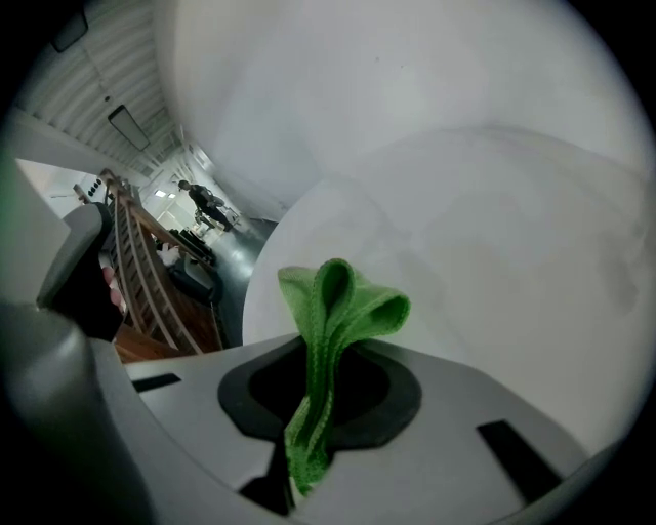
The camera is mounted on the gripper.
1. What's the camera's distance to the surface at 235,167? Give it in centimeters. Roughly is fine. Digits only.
139
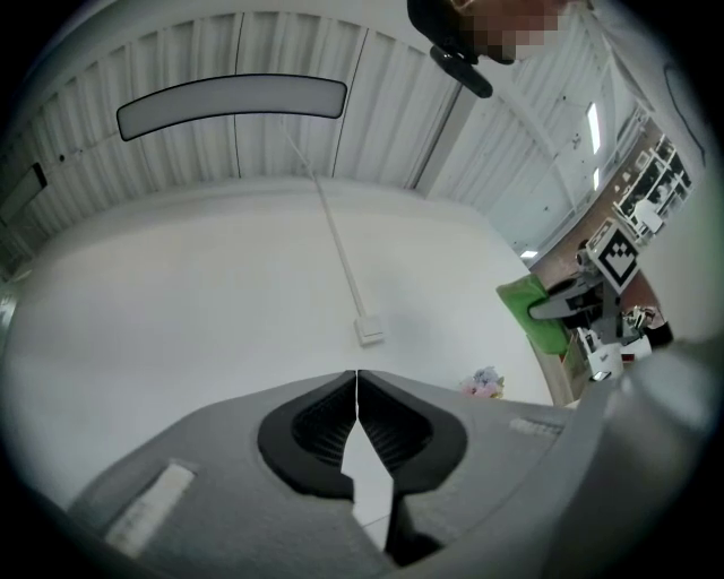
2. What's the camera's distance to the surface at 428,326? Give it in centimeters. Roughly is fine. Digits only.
66
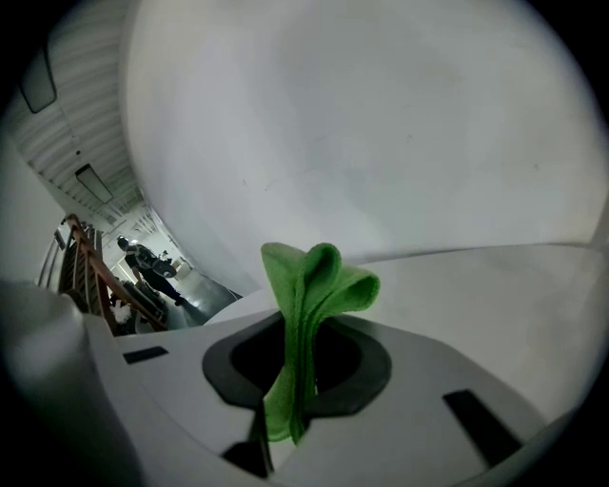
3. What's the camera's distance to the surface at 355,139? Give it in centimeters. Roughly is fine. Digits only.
16
